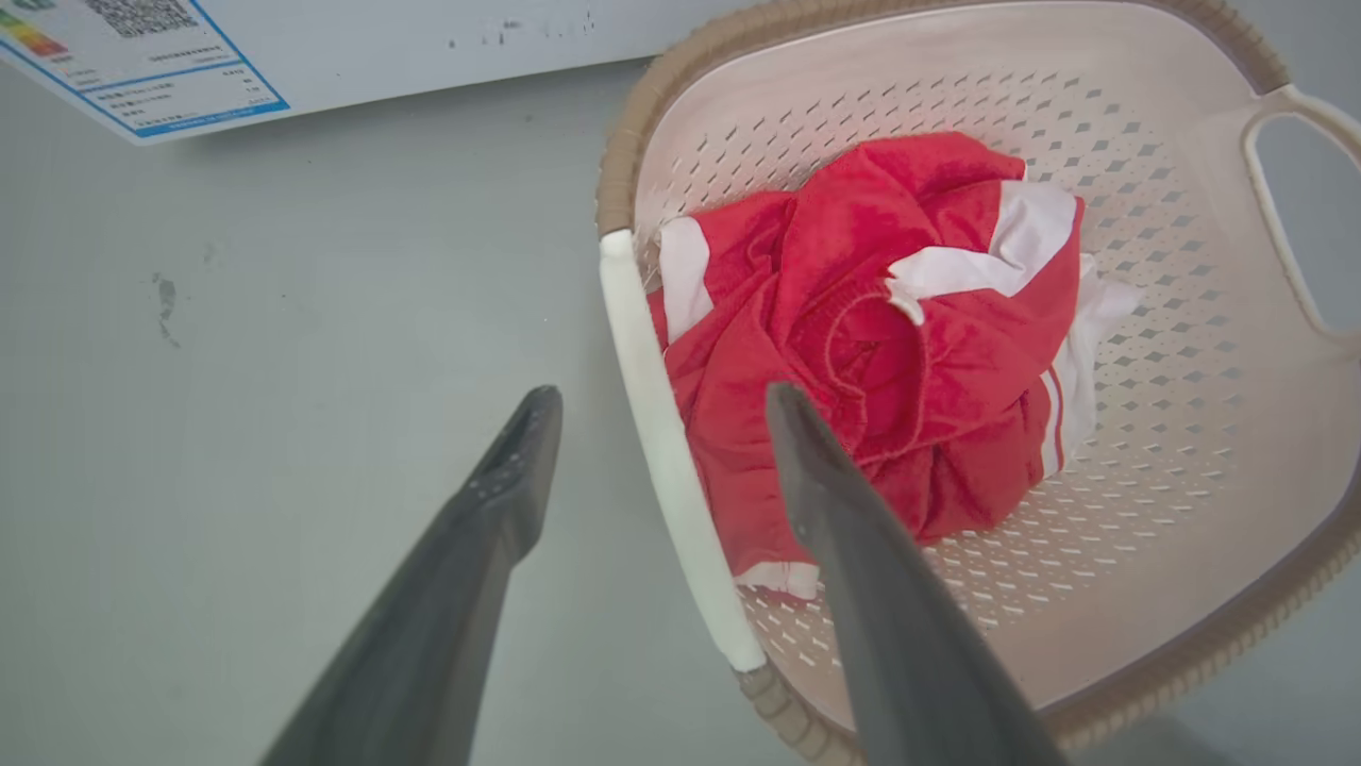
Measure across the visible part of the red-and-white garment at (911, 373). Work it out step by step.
Physical size ~ 20.4 cm
Opposite edges: (829, 164), (972, 530)
Size in the image = sqrt((972 - 829)**2 + (530 - 164)**2) = 393 px
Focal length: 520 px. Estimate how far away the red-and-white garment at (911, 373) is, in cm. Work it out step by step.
Depth = focal length * physical size / size in the image = 520 * 20.4 / 393 = 27.0 cm
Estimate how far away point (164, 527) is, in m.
0.272
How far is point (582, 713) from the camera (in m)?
0.286
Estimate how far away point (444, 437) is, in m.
0.299
